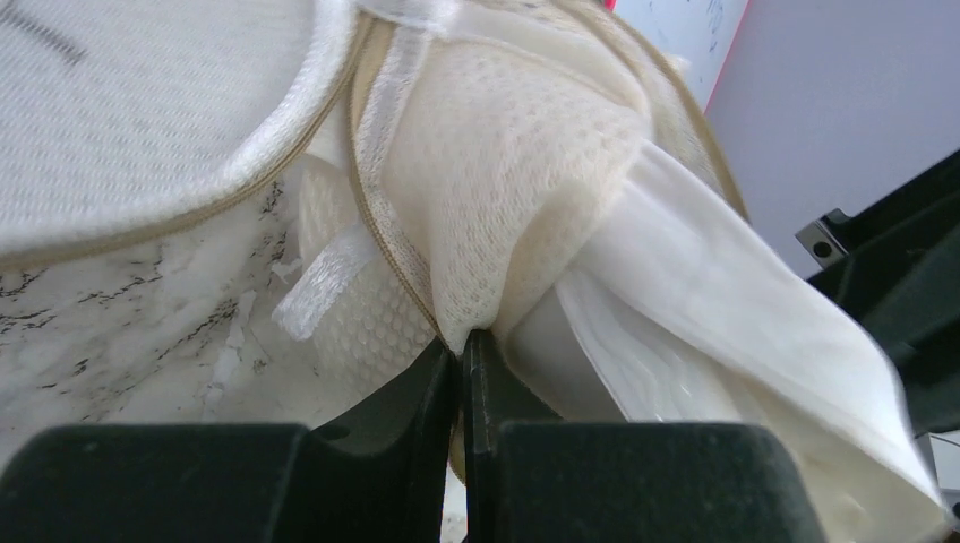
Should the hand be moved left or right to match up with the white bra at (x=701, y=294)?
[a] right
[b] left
a
